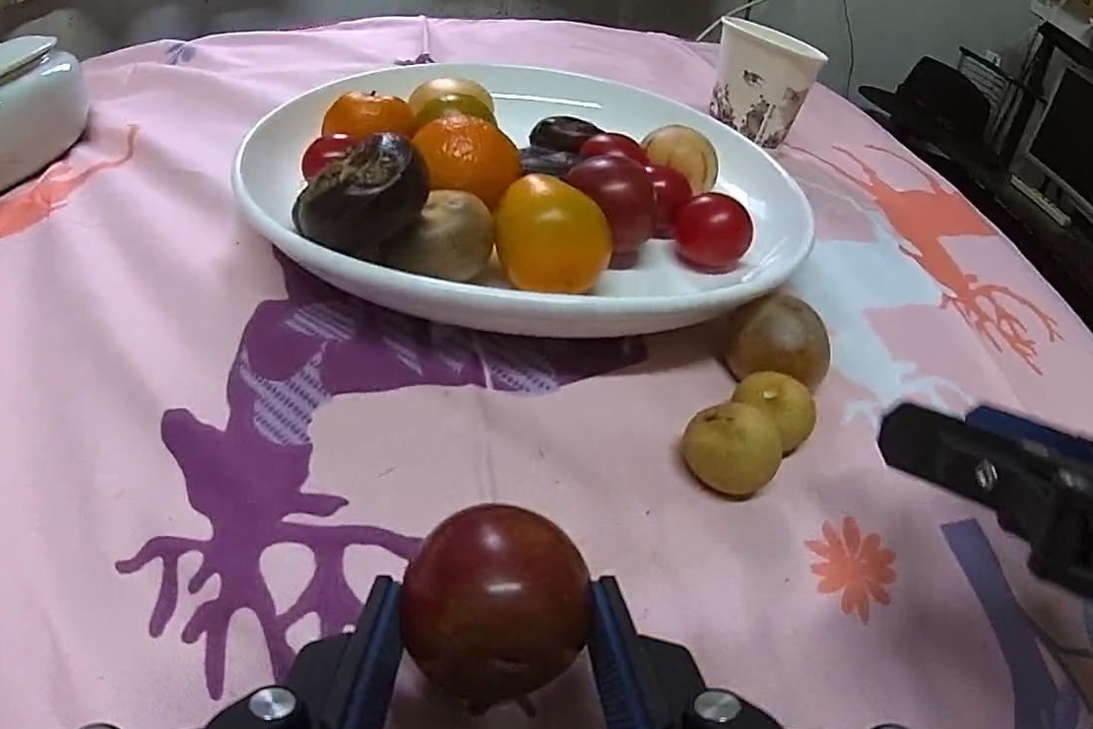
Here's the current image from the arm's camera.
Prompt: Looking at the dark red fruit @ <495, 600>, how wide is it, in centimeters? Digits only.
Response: 3.7

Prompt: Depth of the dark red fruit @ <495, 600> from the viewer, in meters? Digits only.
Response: 0.103

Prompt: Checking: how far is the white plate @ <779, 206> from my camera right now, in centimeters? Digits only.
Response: 24.4

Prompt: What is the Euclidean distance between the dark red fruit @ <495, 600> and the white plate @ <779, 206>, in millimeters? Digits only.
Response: 236

